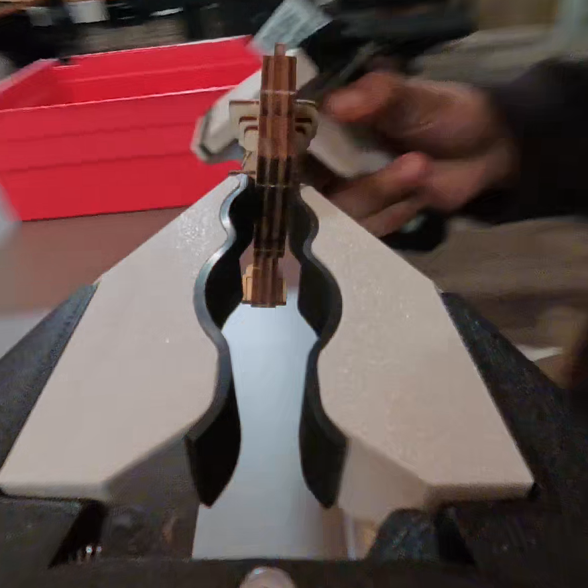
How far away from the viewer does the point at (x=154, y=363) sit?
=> 3.2 inches
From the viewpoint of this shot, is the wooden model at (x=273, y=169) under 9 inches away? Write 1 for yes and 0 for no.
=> 1
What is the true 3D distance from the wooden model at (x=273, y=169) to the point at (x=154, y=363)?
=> 2.5 inches
